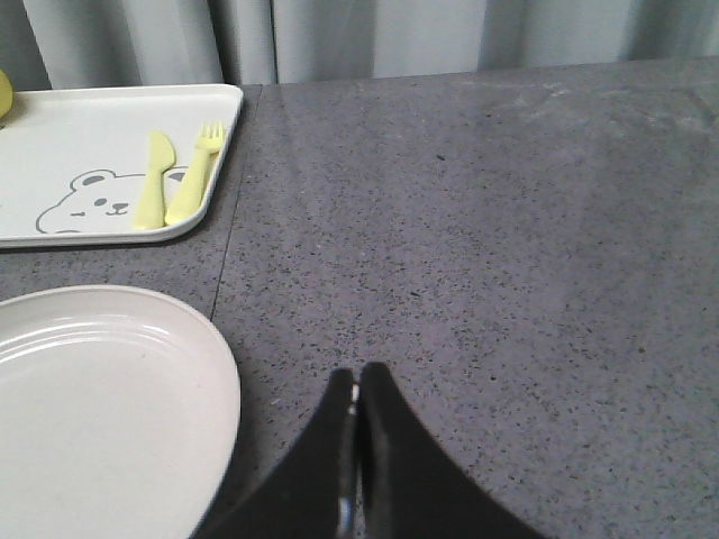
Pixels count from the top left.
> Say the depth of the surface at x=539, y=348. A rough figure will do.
That's 31 centimeters.
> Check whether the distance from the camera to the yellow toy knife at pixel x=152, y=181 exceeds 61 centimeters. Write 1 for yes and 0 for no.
0
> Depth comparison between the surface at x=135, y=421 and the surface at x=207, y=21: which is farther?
The surface at x=207, y=21 sits farther back.
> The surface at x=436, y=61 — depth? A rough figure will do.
It's 63 centimeters away.
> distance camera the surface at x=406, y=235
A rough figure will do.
39 centimeters, roughly.
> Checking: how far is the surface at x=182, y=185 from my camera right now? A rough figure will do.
Looks like 44 centimeters.
